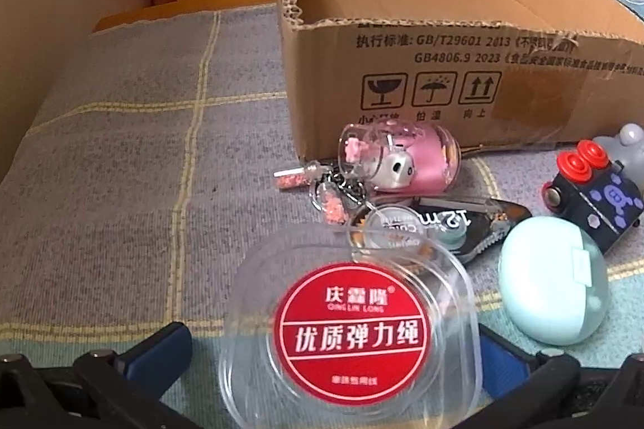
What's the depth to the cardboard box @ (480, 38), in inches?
6.3 inches
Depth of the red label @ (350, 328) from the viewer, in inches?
4.7 inches
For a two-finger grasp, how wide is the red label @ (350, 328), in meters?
0.045 meters
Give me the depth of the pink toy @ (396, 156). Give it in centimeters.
17.6 centimeters
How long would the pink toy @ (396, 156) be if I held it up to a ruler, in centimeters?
5.6 centimeters
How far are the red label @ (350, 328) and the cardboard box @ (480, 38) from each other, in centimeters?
13.4 centimeters
